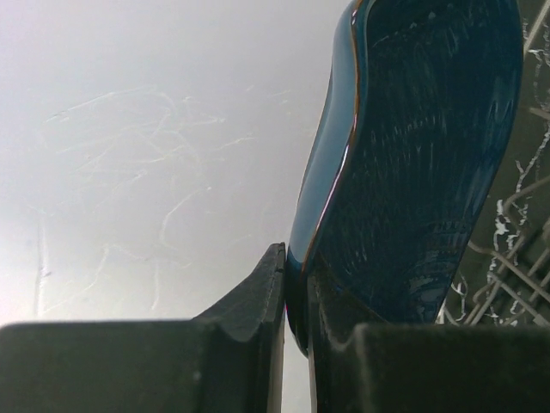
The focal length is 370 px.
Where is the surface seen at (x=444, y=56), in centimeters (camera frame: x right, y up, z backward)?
(7.0, 6.2, -14.8)

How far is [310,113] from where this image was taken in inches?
13.03

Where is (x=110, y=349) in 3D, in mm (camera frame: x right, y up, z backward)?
(-14, -12, -33)

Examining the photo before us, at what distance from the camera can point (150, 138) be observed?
0.289 metres

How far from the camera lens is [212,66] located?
0.297m

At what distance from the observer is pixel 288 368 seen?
0.358 meters

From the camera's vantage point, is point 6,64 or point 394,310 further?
point 6,64

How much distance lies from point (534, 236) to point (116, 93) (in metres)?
0.314

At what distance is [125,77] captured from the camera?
0.277 m

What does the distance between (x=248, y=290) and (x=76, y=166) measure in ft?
0.748

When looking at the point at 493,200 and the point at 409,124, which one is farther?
the point at 493,200

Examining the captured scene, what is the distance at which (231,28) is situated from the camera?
29.8 cm

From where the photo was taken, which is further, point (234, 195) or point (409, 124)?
point (234, 195)

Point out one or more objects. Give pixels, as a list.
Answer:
- blue plate [425, 155]

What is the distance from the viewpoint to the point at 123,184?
287 mm

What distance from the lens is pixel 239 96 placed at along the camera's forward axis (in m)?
0.308

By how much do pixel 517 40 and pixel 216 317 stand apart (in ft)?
0.547

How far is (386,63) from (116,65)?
0.211 meters
